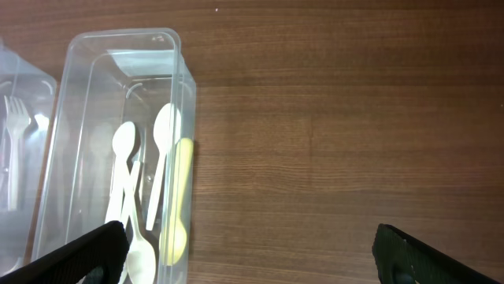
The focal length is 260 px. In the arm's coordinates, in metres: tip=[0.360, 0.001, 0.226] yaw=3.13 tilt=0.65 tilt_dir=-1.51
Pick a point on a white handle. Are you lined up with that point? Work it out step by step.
White handle: pixel (158, 177)
Going straight down, the gripper lands at: (261, 210)
Gap right in the picture ≈ -0.138 m
Gap up in the picture ≈ 0.041 m
Picture right, in the arm's axes = (cos(yaw), sin(yaw)) = (cos(3.13), sin(3.13)) = (-1.000, 0.012)
Picture up, in the arm's axes = (-sin(yaw), cos(yaw)) = (-0.012, -1.000)
Move = gap right × picture right + gap up × picture up = -0.138 × (-1.000, 0.012) + 0.041 × (-0.012, -1.000) = (0.138, -0.043) m
Goal = tip + move = (0.360, 0.001) + (0.138, -0.043) = (0.498, -0.042) m
Distance to move = √(0.138² + (-0.043)²) = 0.145 m
Lined up (within 0.02 m)? 0.145 ≥ 0.02, so no
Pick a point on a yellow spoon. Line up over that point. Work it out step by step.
Yellow spoon: pixel (172, 245)
Going straight down, the gripper lands at: (261, 210)
Gap right in the picture ≈ -0.105 m
Gap up in the picture ≈ -0.041 m
Picture right, in the arm's axes = (cos(yaw), sin(yaw)) = (cos(3.13), sin(3.13)) = (-1.000, 0.012)
Picture up, in the arm's axes = (-sin(yaw), cos(yaw)) = (-0.012, -1.000)
Move = gap right × picture right + gap up × picture up = -0.105 × (-1.000, 0.012) + (-0.041) × (-0.012, -1.000) = (0.105, 0.040) m
Goal = tip + move = (0.360, 0.001) + (0.105, 0.040) = (0.465, 0.041) m
Distance to move = √(0.105² + 0.040²) = 0.112 m
Lined up to begin with (within 0.02 m)? 0.112 ≥ 0.02, so no
